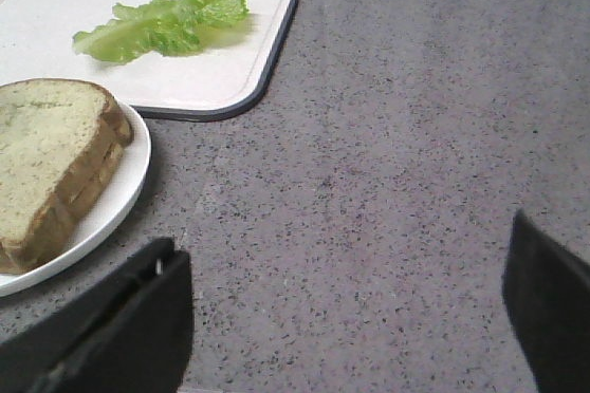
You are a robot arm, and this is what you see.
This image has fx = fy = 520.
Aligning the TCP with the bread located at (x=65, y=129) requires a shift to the left.
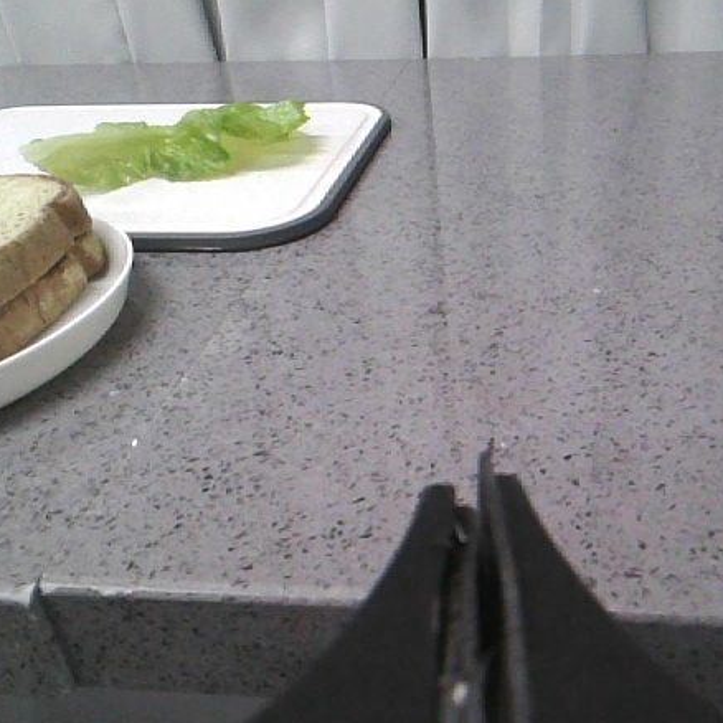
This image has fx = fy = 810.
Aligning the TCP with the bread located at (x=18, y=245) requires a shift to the left.
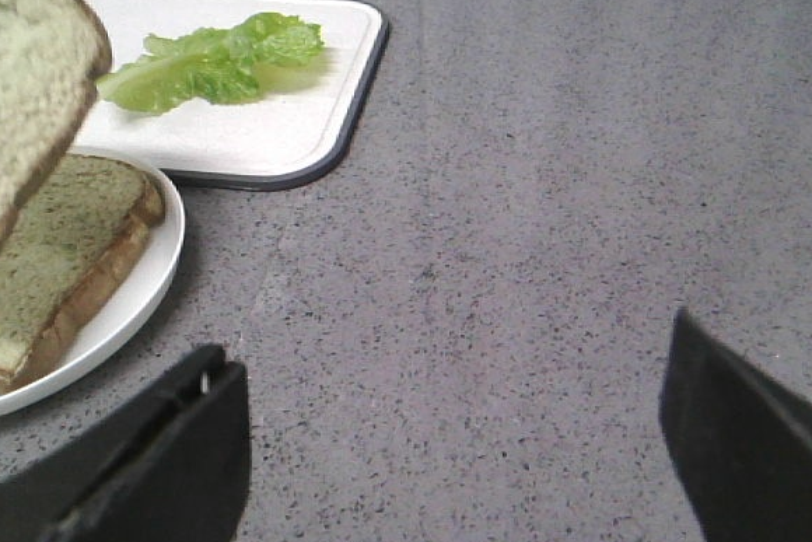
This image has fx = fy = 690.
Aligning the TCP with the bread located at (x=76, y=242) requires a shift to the left.
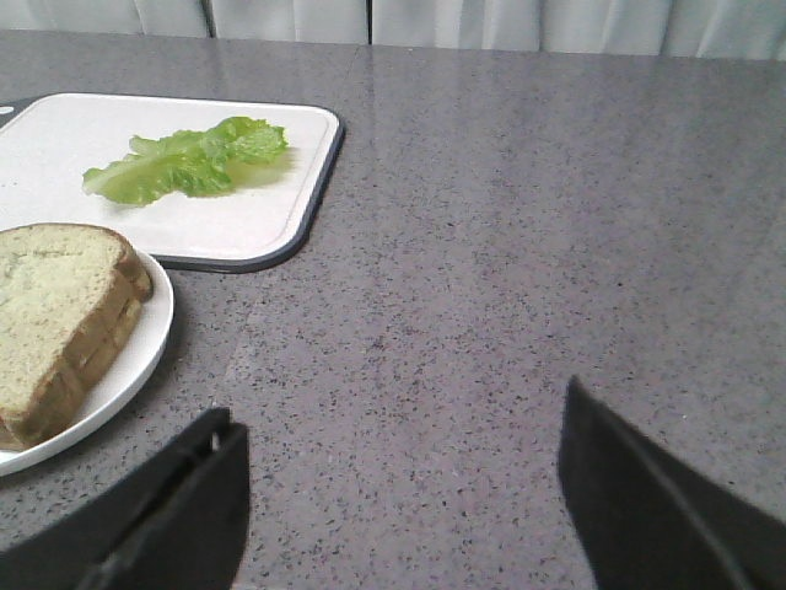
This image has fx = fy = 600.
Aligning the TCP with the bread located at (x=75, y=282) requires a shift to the left.
